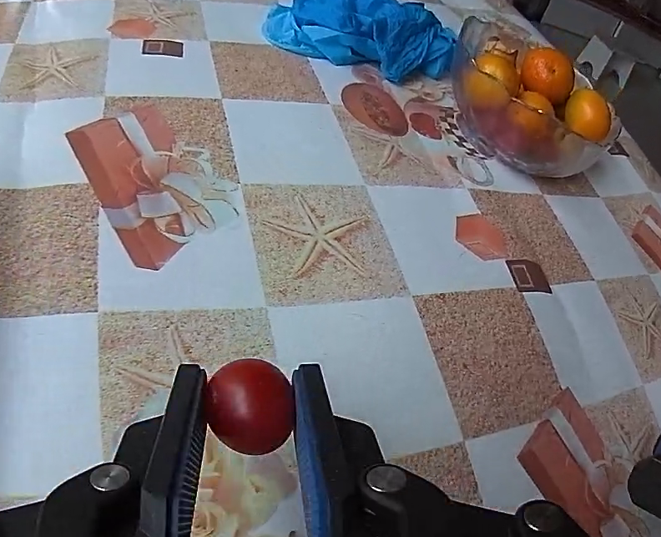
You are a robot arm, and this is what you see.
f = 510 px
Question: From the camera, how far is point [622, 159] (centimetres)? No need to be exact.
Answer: 36 centimeters

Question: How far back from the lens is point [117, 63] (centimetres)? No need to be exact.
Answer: 26 centimeters

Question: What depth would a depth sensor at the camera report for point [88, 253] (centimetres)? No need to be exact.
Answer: 18 centimeters

